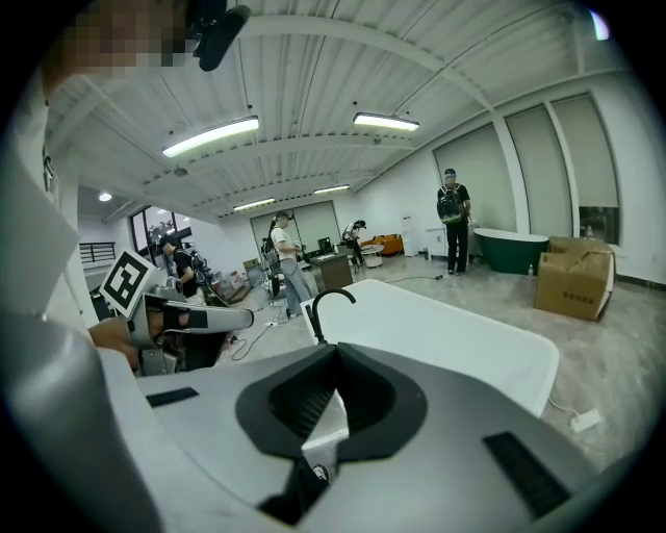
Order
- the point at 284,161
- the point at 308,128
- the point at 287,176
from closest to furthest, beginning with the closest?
the point at 308,128 → the point at 284,161 → the point at 287,176

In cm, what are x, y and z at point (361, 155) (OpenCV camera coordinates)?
(61.0, -279.1, 340.8)

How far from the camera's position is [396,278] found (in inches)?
112.50

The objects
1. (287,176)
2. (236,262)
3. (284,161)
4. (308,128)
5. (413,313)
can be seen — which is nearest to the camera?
(413,313)

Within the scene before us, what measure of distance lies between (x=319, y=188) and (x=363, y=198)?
206.8 cm

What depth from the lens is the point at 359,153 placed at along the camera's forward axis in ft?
10.773

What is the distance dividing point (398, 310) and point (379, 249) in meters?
3.054

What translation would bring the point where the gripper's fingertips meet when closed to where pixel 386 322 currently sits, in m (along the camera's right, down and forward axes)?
(0.426, 0.409, 1.155)

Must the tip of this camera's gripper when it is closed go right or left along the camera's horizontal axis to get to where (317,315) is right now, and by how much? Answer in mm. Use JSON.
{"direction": "left", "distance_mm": 81}

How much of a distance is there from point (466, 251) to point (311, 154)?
3.469 meters

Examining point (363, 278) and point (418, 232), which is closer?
point (363, 278)

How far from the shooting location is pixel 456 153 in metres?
2.301

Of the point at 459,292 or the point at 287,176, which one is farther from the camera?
the point at 287,176

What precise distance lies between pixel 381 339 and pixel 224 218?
19.888 feet

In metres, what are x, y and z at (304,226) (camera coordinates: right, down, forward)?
(-1.148, -1.452, 5.364)

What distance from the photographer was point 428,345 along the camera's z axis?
0.843 m

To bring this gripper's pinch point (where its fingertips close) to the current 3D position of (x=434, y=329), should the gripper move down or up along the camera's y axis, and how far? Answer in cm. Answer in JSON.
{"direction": "down", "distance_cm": 31.0}

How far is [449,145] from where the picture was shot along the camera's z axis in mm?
2353

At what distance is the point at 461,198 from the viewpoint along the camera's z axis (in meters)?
1.900

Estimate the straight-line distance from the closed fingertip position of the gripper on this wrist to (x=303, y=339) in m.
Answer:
1.819

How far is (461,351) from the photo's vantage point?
0.631 m

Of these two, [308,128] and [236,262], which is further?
[236,262]

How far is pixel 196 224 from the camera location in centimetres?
416.3

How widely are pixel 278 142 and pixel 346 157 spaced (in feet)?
6.189

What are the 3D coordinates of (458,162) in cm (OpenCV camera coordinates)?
(245.2, -212.2, 235.5)

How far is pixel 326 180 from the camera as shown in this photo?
425.0 centimetres

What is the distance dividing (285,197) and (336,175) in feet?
6.149
